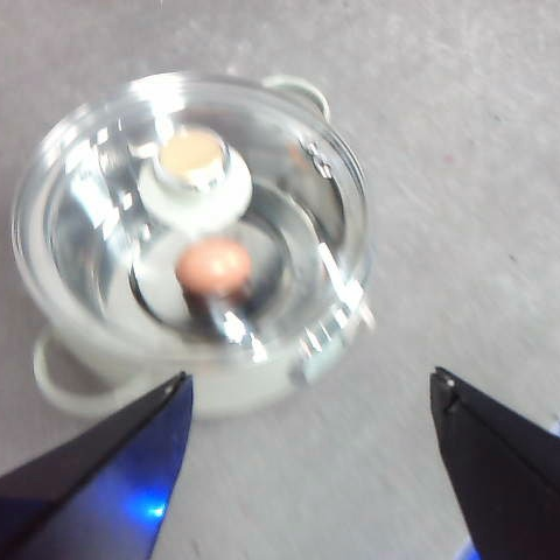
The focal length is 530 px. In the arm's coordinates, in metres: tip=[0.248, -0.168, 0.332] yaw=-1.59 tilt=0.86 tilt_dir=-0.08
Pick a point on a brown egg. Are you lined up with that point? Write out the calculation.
Brown egg: at (214, 266)
Where the gripper would land if it went straight down: (285, 513)
Offset right in the image ≈ -0.048 m
Offset up in the image ≈ 0.118 m
Image right, in the arm's axes = (cos(yaw), sin(yaw)) = (cos(-1.59), sin(-1.59)) = (-0.019, -1.000)
Image up, in the arm's axes = (-sin(yaw), cos(yaw)) = (1.000, -0.019)
Move = offset right × image right + offset up × image up = -0.048 × (-0.019, -1.000) + 0.118 × (1.000, -0.019) = (0.119, 0.046) m
Target = tip + move = (0.248, -0.168) + (0.119, 0.046) = (0.367, -0.122) m
Distance to move = √(0.119² + 0.046²) = 0.128 m
Lined up (within 0.02 m)? 0.128 ≥ 0.02, so no
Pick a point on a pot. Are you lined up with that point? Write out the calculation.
Pot: at (194, 233)
Where the gripper would land if it went straight down: (285, 513)
Offset right in the image ≈ -0.062 m
Offset up in the image ≈ 0.143 m
Image right, in the arm's axes = (cos(yaw), sin(yaw)) = (cos(-1.59), sin(-1.59)) = (-0.019, -1.000)
Image up, in the arm's axes = (-sin(yaw), cos(yaw)) = (1.000, -0.019)
Move = offset right × image right + offset up × image up = -0.062 × (-0.019, -1.000) + 0.143 × (1.000, -0.019) = (0.144, 0.059) m
Target = tip + move = (0.248, -0.168) + (0.144, 0.059) = (0.392, -0.109) m
Distance to move = √(0.144² + 0.059²) = 0.156 m
Lined up (within 0.02 m)? 0.156 ≥ 0.02, so no
